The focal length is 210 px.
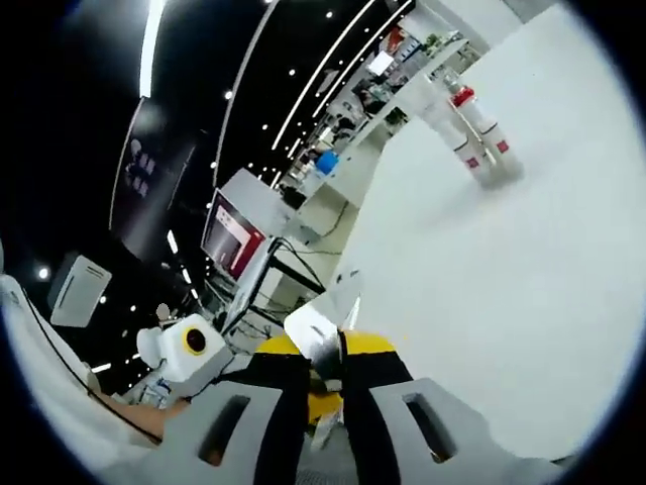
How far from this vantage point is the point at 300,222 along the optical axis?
451.2cm

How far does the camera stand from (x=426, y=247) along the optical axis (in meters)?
0.329

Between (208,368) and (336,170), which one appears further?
(336,170)

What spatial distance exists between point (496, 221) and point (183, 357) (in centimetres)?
37.7

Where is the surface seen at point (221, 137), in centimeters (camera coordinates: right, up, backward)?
(-183.6, 179.7, -318.1)

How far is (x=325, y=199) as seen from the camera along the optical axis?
12.835 feet

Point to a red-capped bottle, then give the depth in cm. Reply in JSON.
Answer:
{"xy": [487, 129], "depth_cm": 17.7}

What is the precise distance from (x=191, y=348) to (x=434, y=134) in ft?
2.633

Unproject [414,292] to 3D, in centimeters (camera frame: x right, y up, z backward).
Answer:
(13.2, -7.9, -28.9)

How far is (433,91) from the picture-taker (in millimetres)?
205

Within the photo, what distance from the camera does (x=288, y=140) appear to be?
486.2 cm

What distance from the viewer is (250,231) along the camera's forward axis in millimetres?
619

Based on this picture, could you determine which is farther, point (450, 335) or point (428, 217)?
point (428, 217)

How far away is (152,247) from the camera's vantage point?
2.060 ft

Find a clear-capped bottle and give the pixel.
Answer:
(451, 133)

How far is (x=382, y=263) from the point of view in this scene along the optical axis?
1.394ft

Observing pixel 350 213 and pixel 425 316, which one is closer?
pixel 425 316

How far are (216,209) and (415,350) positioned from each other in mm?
666

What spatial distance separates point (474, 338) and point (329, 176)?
118.77 inches
